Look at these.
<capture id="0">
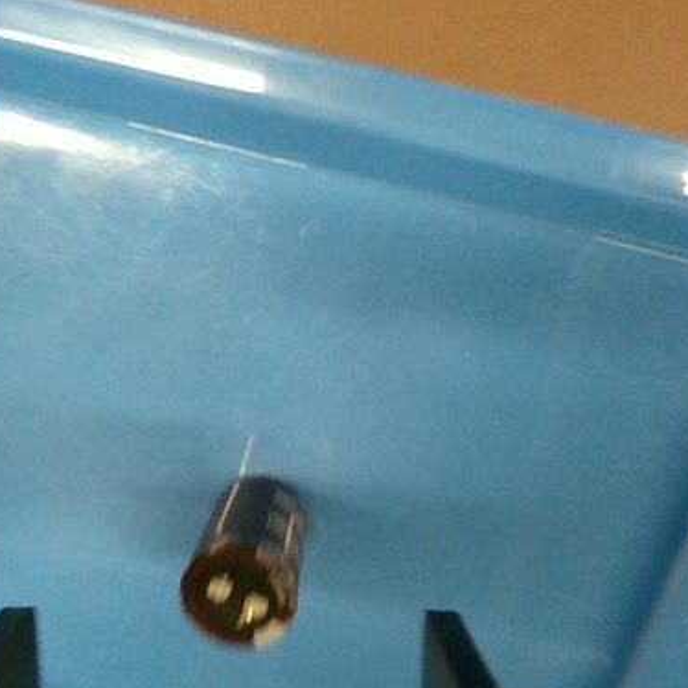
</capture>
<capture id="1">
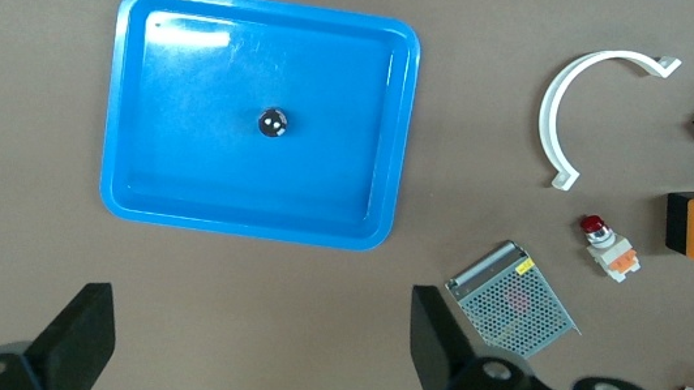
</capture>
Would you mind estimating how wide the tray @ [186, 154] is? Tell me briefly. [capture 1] 336mm, roughly.
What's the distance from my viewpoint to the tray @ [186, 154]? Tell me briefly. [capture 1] Roughly 594mm.
